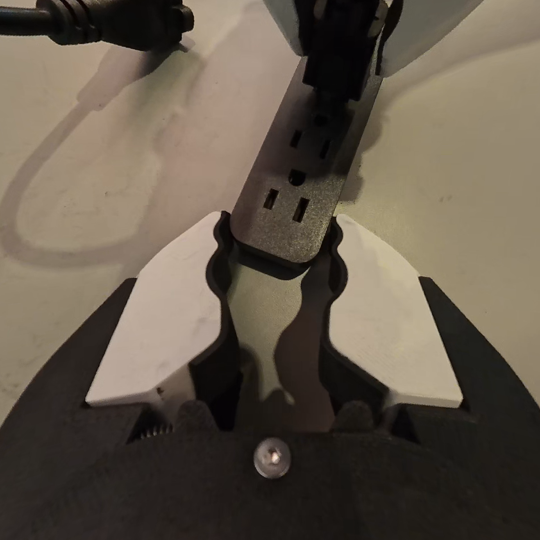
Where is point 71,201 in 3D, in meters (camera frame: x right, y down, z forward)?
(-0.095, -0.034, 0.152)

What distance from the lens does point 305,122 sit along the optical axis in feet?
0.418

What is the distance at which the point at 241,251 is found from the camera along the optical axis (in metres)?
0.145

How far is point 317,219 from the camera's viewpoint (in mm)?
122

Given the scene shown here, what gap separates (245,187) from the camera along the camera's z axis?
125mm

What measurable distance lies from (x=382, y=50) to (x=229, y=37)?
109 mm

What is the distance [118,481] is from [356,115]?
0.138 meters

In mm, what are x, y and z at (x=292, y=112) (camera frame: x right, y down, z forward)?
(10, -68, 128)

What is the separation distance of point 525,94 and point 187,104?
17.7cm

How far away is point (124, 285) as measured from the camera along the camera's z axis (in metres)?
0.093

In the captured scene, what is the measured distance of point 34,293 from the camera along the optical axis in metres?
0.147

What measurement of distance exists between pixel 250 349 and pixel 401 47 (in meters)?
0.124

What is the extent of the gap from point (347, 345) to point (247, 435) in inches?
1.17

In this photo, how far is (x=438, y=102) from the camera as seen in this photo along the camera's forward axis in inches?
6.00

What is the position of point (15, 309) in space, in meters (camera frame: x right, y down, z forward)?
(-0.111, 0.016, 0.146)

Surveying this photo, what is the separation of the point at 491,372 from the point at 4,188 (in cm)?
20.5

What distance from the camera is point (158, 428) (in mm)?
70

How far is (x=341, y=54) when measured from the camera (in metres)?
0.101
